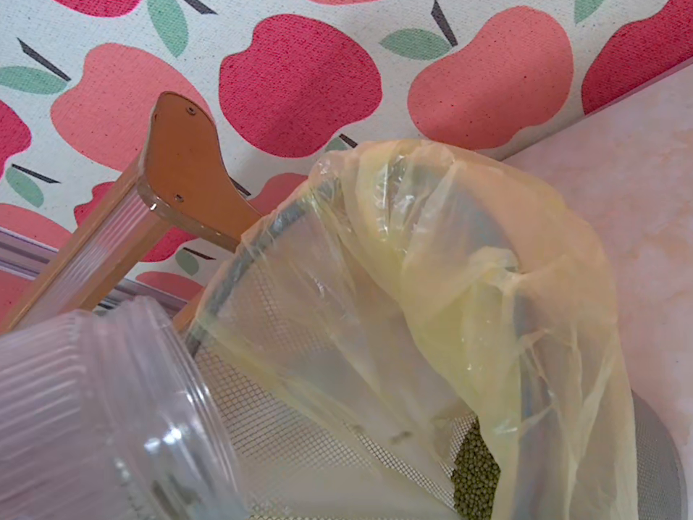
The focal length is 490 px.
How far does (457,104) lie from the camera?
1.799 feet

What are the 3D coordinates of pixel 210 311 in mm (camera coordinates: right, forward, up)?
(-70, 295, -28)

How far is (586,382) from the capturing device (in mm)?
126

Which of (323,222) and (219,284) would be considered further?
(219,284)

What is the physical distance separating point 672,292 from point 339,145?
0.410m

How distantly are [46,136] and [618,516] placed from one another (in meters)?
0.710

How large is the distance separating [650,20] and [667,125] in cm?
10.5

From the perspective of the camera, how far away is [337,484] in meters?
0.319

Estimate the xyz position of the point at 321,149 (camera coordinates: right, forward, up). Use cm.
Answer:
(-2.1, 62.7, 12.2)

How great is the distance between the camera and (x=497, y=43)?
19.27 inches

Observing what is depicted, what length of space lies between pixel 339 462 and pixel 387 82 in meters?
0.375

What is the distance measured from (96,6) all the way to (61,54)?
0.243 feet

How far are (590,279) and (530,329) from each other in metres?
0.027

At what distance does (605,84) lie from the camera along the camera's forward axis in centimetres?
49.4

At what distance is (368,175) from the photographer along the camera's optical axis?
0.701 ft

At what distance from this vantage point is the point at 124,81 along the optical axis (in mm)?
599

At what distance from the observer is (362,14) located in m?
0.493

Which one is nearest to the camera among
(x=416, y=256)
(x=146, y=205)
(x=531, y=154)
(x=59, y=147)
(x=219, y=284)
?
(x=416, y=256)

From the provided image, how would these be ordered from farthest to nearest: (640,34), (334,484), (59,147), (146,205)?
1. (59,147)
2. (640,34)
3. (146,205)
4. (334,484)

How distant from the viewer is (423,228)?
18.4 cm

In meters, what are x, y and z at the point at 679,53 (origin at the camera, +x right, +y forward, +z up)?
(0.343, 0.453, 0.203)

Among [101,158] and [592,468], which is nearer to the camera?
[592,468]

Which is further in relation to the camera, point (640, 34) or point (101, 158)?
point (101, 158)
